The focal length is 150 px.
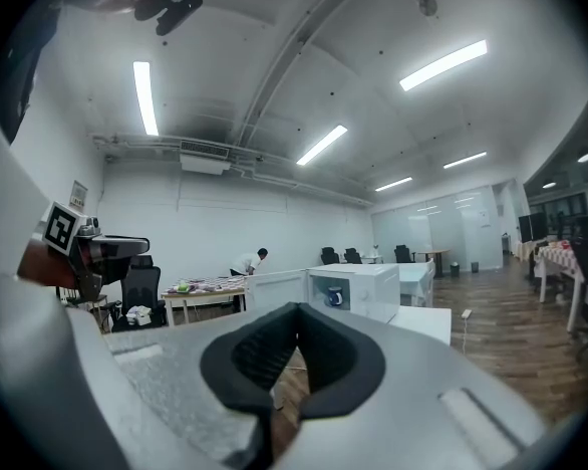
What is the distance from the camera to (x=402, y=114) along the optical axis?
2388 millimetres

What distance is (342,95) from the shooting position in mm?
2113

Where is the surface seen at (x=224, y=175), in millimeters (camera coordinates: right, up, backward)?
(-1749, 1477, -3443)

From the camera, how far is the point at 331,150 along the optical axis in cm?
392.8

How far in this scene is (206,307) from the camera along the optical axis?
9.651ft

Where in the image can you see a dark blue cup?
(336, 296)

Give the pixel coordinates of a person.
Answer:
(249, 264)

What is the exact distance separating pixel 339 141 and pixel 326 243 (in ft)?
10.282

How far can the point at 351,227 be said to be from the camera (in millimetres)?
5808

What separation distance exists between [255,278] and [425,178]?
20.920 ft

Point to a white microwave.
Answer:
(362,285)

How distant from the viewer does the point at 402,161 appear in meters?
4.163

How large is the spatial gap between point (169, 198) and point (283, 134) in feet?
9.760

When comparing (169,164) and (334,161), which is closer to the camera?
(169,164)

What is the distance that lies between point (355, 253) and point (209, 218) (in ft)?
13.148

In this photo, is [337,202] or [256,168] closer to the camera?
[256,168]

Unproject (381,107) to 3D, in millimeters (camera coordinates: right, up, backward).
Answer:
(1834, 2648, -2303)

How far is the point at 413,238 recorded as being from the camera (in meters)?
4.720

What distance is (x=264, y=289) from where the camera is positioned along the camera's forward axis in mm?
779

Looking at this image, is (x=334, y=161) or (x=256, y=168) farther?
(x=334, y=161)
